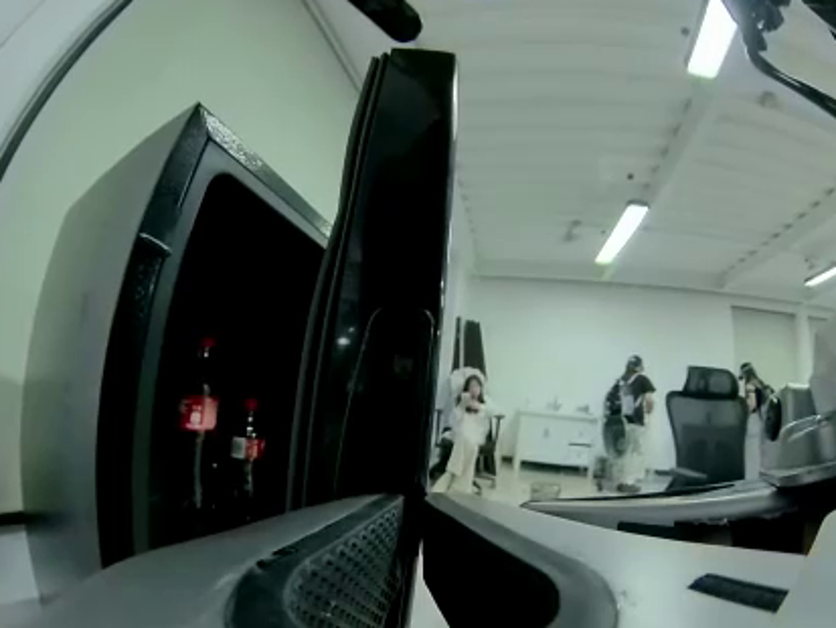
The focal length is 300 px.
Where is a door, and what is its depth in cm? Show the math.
Location: (387, 296)
Opposite edges: (325, 273), (441, 285)
Size in pixels = √((441 - 325)² + (285 - 273)²) = 117 px
Physical size ≈ 4.3 cm
Distance from the camera = focal length · physical size / size in pixels = 300 · 4.3 / 117 = 11.0 cm
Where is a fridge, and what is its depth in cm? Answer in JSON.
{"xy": [154, 373], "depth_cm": 16.5}
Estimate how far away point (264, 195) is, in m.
0.250
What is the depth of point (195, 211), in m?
0.182
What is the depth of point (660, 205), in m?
2.521
